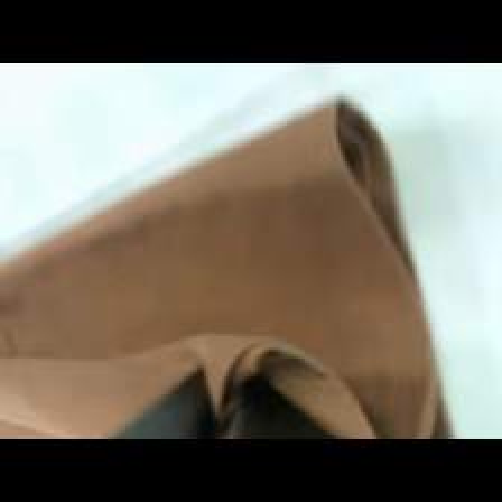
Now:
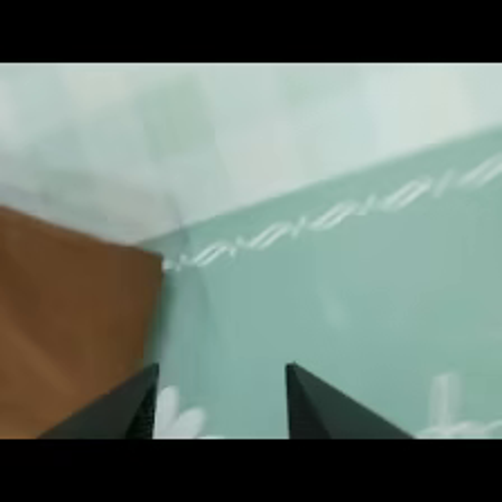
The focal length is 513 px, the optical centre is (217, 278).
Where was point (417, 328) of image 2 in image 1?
out of view
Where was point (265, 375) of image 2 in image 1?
out of view
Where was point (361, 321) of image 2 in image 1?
out of view
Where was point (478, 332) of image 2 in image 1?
out of view
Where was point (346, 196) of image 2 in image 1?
out of view
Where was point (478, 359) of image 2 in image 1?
out of view
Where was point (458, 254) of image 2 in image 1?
out of view
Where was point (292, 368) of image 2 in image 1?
on the gripper
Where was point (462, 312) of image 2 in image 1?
out of view
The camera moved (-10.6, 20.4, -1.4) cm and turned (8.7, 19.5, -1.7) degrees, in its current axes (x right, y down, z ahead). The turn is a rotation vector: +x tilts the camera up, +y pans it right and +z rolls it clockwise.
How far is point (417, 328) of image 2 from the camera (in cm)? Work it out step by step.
Same point in image 1: out of view, so can't triangulate
Estimated depth ≈ 25.9 cm
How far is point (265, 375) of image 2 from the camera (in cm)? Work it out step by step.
Same point in image 1: out of view, so can't triangulate
Estimated depth ≈ 29.2 cm
